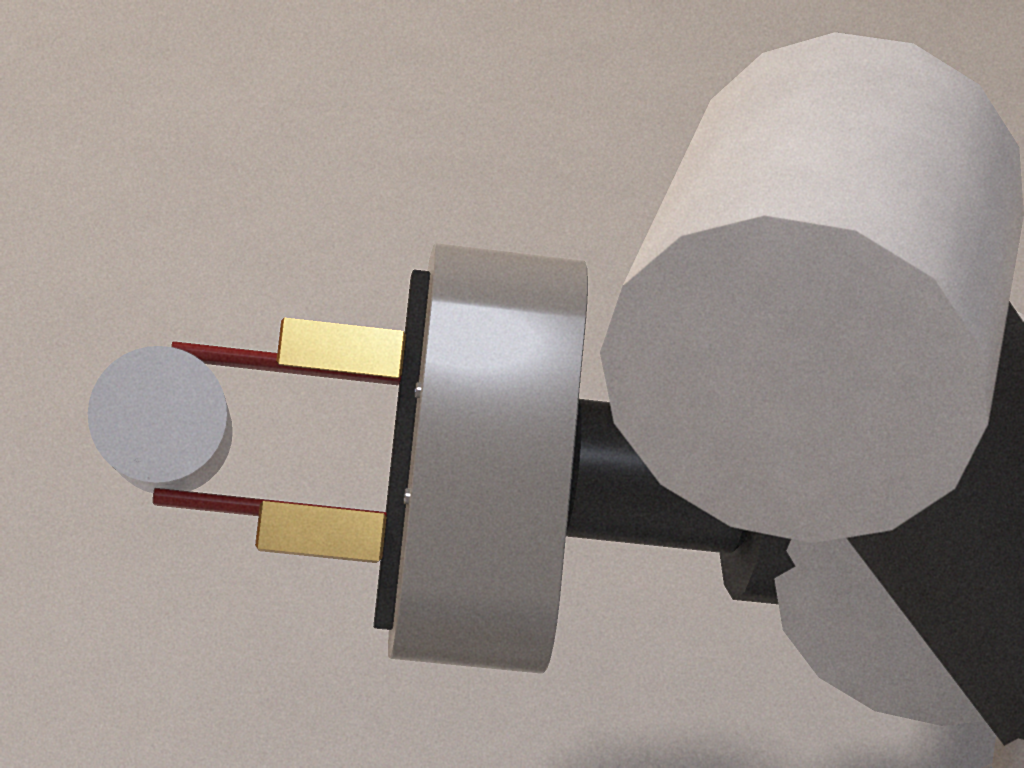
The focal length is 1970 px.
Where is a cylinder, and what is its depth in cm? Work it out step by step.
Location: (160, 419)
Opposite edges: (114, 468), (211, 371)
Apparent size = √((211 − 114)² + (468 − 371)²) = 137 px
Physical size ≈ 4.2 cm
Depth = focal length × physical size ÷ apparent size = 1970 × 4.2 ÷ 137 = 60.4 cm
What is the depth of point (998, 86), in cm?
116.6
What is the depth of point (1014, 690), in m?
0.55
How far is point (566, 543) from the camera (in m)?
0.82
